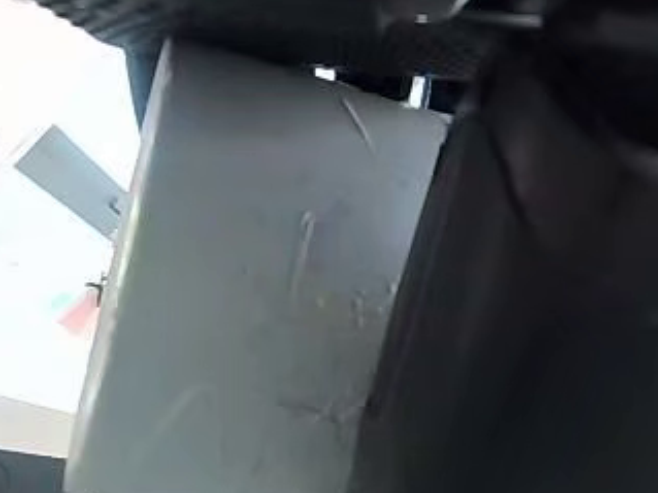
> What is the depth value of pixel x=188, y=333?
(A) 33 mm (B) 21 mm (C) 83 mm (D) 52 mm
C
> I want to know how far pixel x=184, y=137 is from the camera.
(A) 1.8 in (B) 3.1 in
B
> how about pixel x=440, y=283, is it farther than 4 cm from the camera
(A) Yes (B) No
A
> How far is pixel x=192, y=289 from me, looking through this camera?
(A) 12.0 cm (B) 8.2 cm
B
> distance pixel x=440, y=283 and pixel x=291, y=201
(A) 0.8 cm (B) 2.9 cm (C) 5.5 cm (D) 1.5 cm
B
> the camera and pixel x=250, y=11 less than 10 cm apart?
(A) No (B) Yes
B
